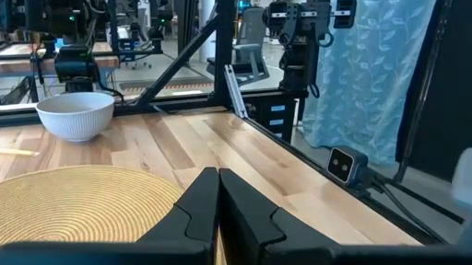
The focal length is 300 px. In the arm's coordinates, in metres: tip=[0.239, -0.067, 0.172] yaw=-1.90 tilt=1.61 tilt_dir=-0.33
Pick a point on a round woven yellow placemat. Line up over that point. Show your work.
Round woven yellow placemat: at (88, 202)
Spot straight below the gripper: below the picture
Offset right in the picture ≈ -0.154 m
Offset up in the picture ≈ 0.252 m
Picture right, in the arm's axes = (cos(yaw), sin(yaw)) = (cos(-1.90), sin(-1.90)) = (-0.323, -0.946)
Picture up, in the arm's axes = (-sin(yaw), cos(yaw)) = (0.946, -0.323)
Move = offset right * picture right + offset up * picture up = -0.154 * (-0.323, -0.946) + 0.252 * (0.946, -0.323) = (0.288, 0.064) m
New position = tip + move = (0.239, -0.067) + (0.288, 0.064) = (0.527, -0.003) m
Length of the move = sqrt(0.288^2 + 0.064^2) = 0.295 m
Lined up before the move (within 0.02 m)? 0.295 >= 0.02, so no
